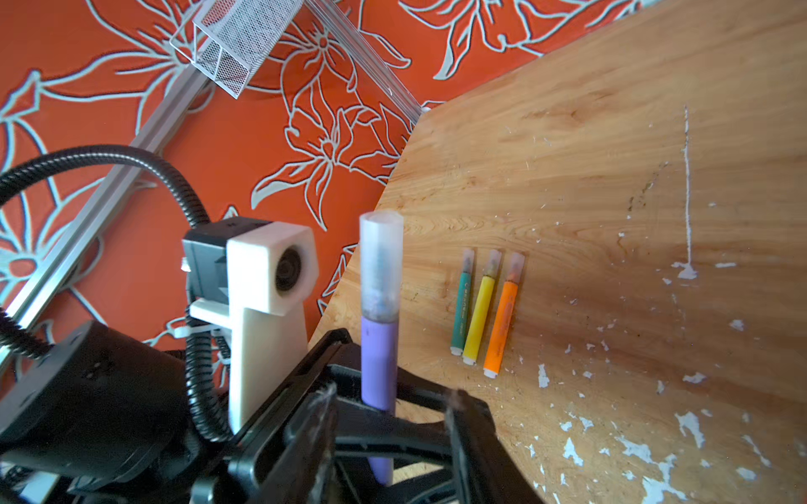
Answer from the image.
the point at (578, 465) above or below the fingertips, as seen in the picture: below
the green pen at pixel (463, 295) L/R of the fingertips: right
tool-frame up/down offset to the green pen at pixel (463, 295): down by 13 centimetres
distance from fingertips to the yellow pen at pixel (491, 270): 29 centimetres
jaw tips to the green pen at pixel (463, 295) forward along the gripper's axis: 23 centimetres
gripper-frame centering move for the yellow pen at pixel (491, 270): right by 12 centimetres; down by 10 centimetres
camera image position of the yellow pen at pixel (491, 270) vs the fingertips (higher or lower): higher
